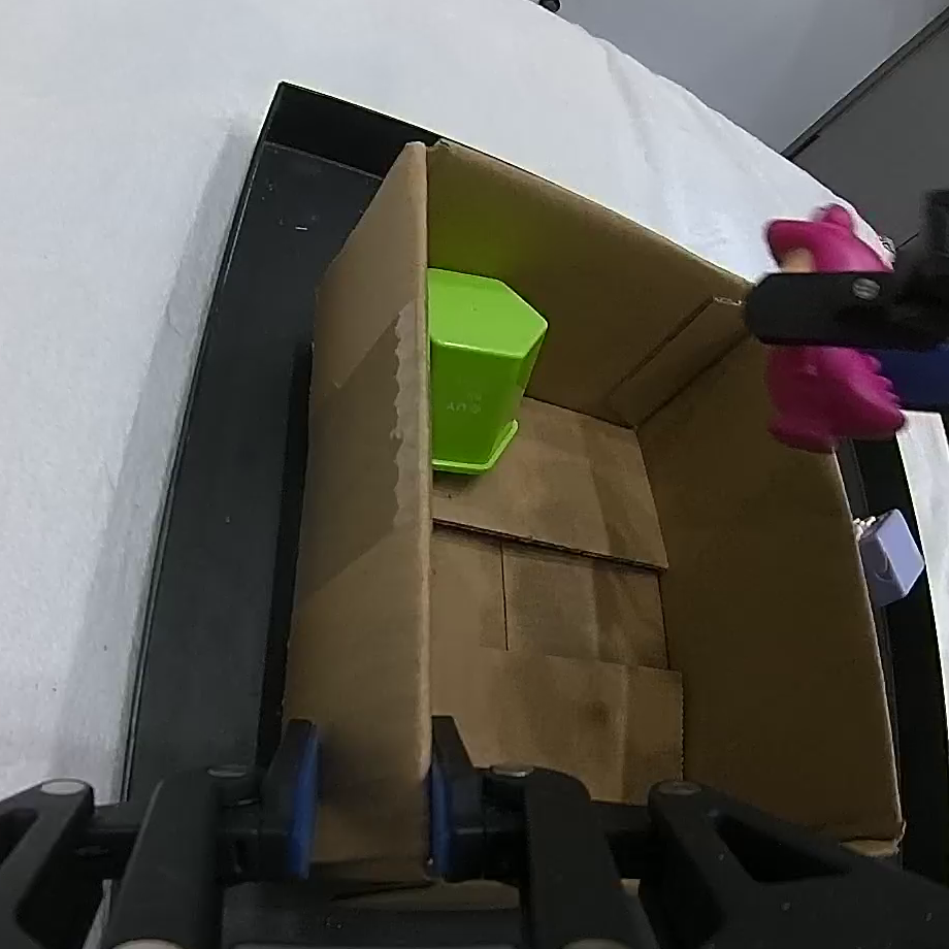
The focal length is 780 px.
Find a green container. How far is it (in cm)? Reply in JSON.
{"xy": [486, 332], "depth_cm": 22.3}
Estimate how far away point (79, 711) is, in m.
0.209
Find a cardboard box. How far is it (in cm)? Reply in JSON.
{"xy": [641, 602], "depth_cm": 28.3}
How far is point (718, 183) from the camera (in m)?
0.475
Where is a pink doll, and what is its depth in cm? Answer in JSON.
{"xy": [830, 393], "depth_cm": 15.8}
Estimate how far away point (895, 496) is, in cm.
39.7
